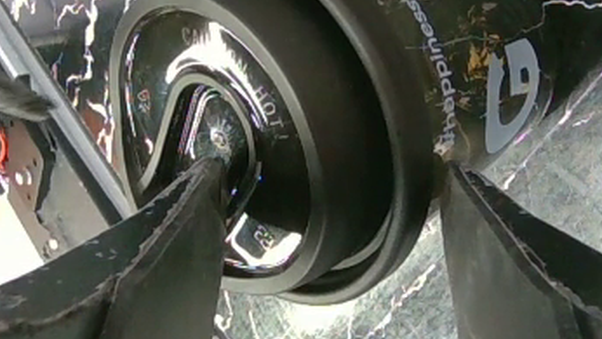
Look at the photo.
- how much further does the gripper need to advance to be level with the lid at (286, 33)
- 0.3 inches.
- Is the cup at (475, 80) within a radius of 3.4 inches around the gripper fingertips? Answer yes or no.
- Yes.
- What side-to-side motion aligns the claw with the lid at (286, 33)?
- 0.3 inches left.
